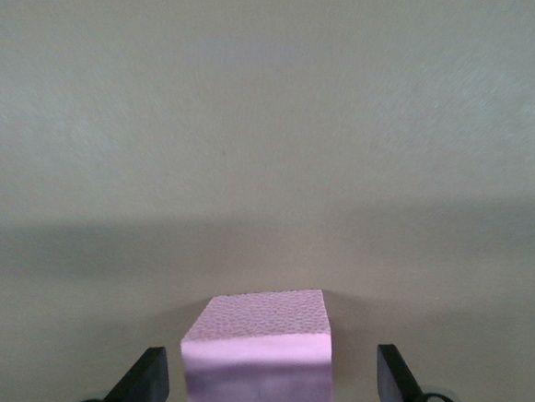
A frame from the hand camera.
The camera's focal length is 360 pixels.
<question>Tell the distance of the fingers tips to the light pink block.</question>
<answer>Around 3.1 centimetres.</answer>
